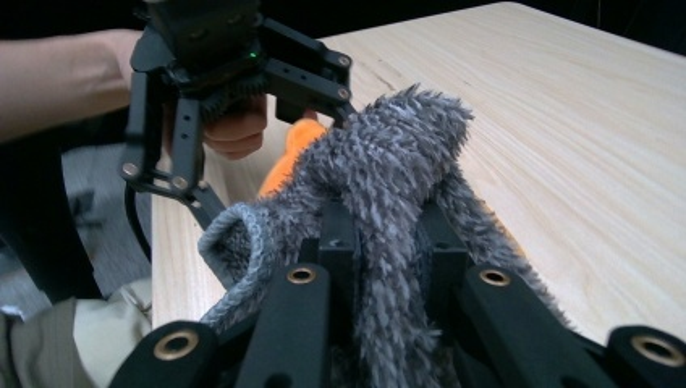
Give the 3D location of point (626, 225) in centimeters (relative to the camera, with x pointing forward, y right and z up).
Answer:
(23.8, 19.4, -2.2)

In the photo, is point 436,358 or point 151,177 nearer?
point 436,358

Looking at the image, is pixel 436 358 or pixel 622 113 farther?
pixel 622 113

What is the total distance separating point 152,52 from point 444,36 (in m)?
0.442

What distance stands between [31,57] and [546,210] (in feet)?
1.235

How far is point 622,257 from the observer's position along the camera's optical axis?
0.720 feet

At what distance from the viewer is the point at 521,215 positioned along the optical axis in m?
0.251

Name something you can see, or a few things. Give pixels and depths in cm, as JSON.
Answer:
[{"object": "grey cloth", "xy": [389, 201], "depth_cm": 8.1}]

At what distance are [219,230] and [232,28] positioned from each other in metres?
0.122

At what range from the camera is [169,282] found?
228 mm

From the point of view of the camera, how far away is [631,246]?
22.5 centimetres

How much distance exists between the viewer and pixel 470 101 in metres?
0.371

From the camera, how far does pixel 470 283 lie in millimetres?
68

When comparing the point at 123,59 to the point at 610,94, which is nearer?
the point at 123,59

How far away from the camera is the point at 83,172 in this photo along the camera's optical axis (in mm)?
1492

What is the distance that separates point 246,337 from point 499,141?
0.304 metres

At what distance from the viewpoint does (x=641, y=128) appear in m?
0.317

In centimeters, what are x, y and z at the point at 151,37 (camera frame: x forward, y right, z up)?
(18.1, -9.9, 8.1)
